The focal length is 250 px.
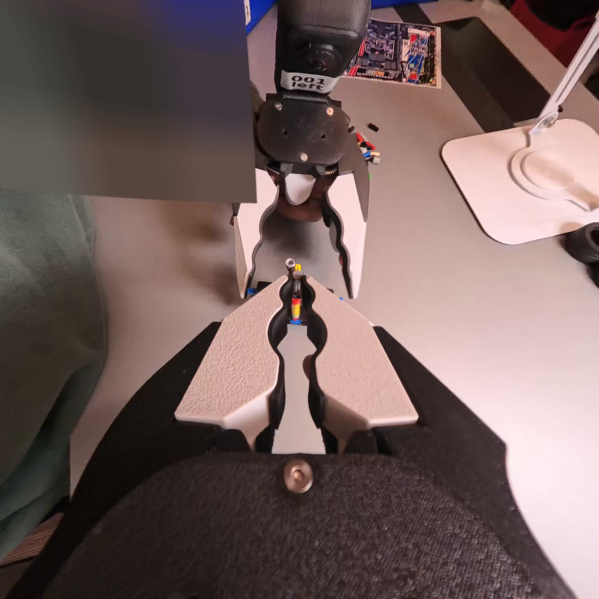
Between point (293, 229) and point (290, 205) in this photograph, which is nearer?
point (290, 205)

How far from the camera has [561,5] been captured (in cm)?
122.5

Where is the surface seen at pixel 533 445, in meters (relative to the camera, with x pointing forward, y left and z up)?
(0.225, -0.210, -0.131)

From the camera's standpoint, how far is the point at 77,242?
0.25 metres

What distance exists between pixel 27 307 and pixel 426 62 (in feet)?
1.99

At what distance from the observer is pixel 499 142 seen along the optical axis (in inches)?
13.50

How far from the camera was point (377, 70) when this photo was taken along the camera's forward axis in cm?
39.8

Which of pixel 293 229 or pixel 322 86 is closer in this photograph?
pixel 322 86

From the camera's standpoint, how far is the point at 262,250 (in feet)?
0.95

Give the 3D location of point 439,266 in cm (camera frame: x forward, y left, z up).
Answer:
(28.5, -15.8, 3.8)

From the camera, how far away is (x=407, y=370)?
0.252 feet

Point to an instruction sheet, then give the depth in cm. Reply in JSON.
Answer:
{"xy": [395, 51], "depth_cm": 41.5}

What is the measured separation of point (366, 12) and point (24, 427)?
332 millimetres

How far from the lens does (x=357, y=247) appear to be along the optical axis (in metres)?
0.21

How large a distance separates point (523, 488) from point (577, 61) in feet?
1.41

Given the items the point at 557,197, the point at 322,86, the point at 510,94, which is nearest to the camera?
the point at 322,86

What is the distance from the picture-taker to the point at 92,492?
0.05 m

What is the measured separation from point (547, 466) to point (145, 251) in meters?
0.45

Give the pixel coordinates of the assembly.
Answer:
(295, 308)

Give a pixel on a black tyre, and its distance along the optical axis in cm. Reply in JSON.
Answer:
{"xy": [583, 243], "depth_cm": 27.4}
